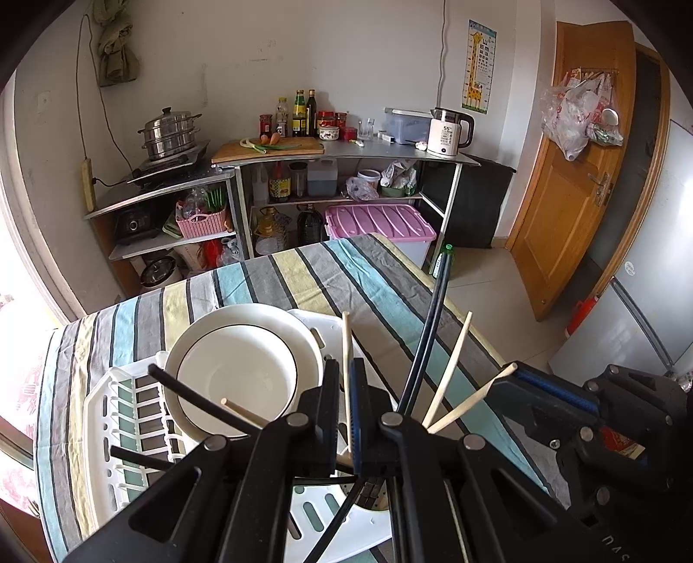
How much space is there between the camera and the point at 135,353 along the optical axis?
297mm

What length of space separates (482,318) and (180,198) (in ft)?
5.41

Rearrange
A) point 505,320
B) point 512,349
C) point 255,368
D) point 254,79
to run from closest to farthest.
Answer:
point 255,368
point 254,79
point 512,349
point 505,320

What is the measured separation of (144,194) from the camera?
0.76m

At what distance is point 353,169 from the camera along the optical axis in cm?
140.3

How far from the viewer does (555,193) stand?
3.881 feet

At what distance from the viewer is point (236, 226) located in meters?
1.05

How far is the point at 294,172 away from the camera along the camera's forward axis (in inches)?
49.31

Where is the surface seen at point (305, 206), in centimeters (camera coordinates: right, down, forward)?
(-21.2, -51.7, 144.6)

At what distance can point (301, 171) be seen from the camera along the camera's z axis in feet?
4.13

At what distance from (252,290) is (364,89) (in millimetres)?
1329

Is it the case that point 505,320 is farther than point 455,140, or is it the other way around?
point 505,320

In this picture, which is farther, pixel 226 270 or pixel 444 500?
pixel 226 270

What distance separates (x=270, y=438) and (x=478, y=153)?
2.05 m

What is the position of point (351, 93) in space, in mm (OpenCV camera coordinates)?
(45, -1077, 1105)

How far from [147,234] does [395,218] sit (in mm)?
1262

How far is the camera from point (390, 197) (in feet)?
4.66
